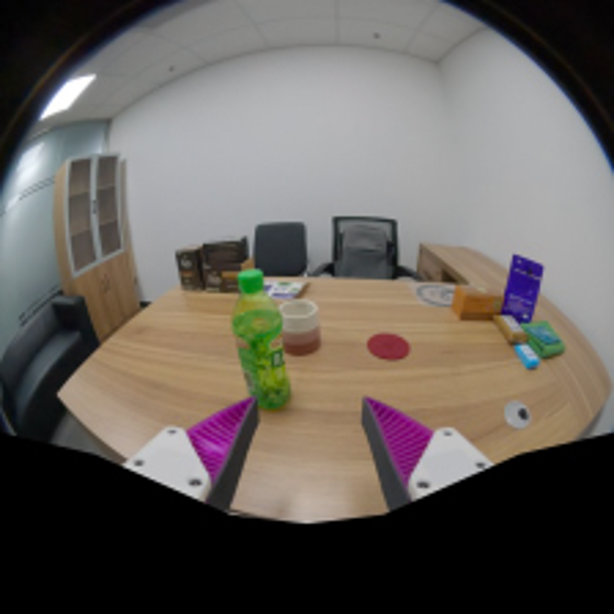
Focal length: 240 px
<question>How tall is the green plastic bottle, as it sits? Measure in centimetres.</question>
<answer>About 19.2 cm.</answer>
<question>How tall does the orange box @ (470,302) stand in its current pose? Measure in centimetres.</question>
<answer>About 7.6 cm.</answer>
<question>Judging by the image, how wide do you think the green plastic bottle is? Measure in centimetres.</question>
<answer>About 5.4 cm.</answer>
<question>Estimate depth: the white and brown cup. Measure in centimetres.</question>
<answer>About 48.3 cm.</answer>
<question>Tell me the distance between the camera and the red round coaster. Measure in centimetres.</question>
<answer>About 45.0 cm.</answer>
